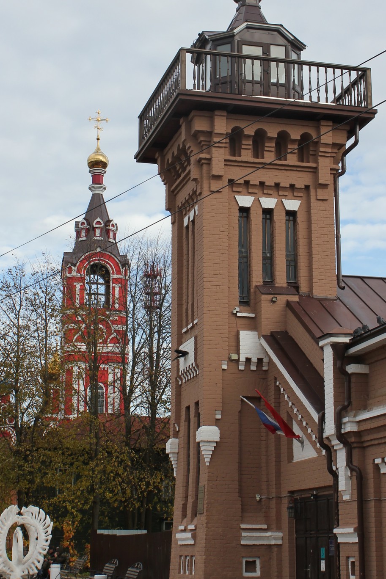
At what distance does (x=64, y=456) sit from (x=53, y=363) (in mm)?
3719

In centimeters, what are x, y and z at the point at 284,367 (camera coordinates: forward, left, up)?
(1777, -180, -152)

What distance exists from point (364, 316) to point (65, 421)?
65.0ft

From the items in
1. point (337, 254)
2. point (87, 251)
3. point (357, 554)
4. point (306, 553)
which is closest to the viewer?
point (357, 554)

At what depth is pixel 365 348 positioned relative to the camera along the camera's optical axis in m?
14.8

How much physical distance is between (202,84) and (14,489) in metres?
21.4

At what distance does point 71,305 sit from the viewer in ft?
121

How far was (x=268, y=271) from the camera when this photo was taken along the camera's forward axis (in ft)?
65.9

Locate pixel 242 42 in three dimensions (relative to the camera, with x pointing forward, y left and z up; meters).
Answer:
(20.55, -1.15, 5.74)

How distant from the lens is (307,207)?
66.6 feet

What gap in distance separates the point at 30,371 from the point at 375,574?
77.2 feet

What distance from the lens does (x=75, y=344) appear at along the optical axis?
122ft

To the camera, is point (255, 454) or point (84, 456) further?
point (84, 456)

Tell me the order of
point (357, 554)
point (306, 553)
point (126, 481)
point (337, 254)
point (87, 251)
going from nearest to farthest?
point (357, 554)
point (306, 553)
point (337, 254)
point (126, 481)
point (87, 251)

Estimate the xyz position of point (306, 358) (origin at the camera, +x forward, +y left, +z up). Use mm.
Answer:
(17906, -2255, -1361)

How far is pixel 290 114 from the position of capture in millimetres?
19812

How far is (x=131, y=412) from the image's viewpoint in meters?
38.9

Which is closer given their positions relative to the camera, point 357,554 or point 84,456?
point 357,554

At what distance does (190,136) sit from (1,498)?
1997 centimetres

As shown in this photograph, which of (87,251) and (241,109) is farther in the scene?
(87,251)

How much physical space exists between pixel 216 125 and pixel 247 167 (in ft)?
4.06

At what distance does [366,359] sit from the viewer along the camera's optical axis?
1508cm

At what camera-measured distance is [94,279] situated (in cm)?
4712
